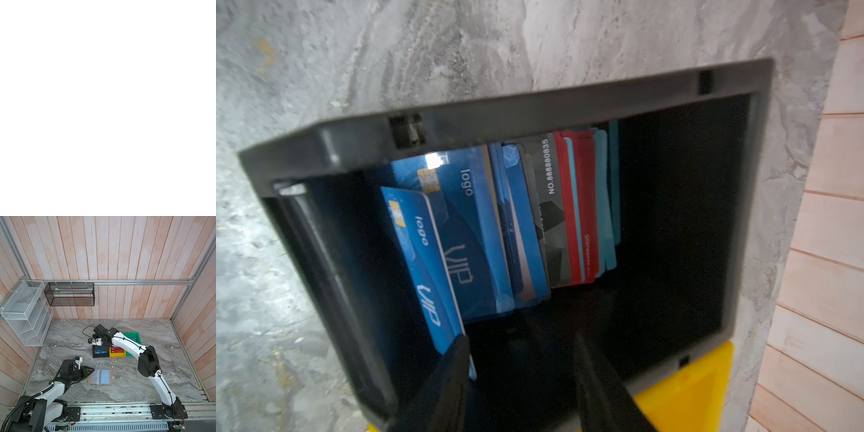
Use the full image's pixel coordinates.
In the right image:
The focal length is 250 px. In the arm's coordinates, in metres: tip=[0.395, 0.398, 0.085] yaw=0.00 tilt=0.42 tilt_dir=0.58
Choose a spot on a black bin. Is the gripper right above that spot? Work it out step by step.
Black bin: pixel (528, 113)
Where the gripper would land: (489, 287)
Offset right in the image ~ -0.003 m
Offset up in the image ~ 0.078 m
Image right, in the arm's axes = (cos(yaw), sin(yaw)) = (cos(0.00), sin(0.00)) = (1.000, 0.000)
Image up, in the arm's axes = (-sin(yaw), cos(yaw)) = (0.000, 1.000)
Move = offset right * image right + offset up * image up = -0.003 * (1.000, 0.000) + 0.078 * (0.000, 1.000) = (-0.003, 0.078) m
Target = tip + move = (0.395, 0.398) + (-0.003, 0.078) = (0.392, 0.476) m
Distance to move = sqrt((-0.003)**2 + 0.078**2) = 0.078 m
Lined up (within 0.02 m)? 0.078 >= 0.02, so no
